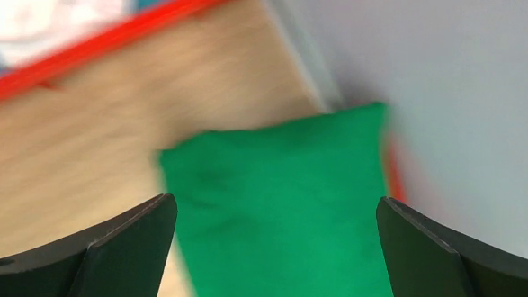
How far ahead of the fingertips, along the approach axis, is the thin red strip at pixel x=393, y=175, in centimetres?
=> Looks like 14.6 cm.
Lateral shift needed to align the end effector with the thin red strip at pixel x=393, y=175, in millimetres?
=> 121 mm to the right or so.
